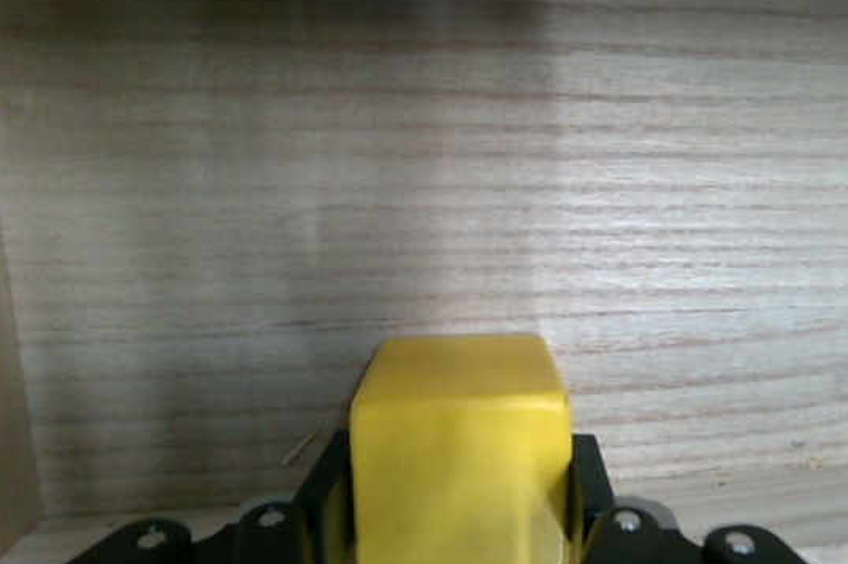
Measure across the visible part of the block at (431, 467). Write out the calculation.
Physical size: about 4.9 cm
Endpoints: (352, 471), (569, 461)
Size in the image = sqrt((569 - 352)^2 + (471 - 461)^2) = 217 px
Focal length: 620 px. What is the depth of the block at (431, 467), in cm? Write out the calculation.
Distance = focal length * physical size / size in the image = 620 * 4.9 / 217 = 14.0 cm
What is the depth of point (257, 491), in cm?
18.6
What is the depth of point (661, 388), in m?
0.20
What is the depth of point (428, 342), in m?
0.18
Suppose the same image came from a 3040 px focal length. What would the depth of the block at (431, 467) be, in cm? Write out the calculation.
Distance = focal length * physical size / size in the image = 3040 * 4.9 / 217 = 68.6 cm
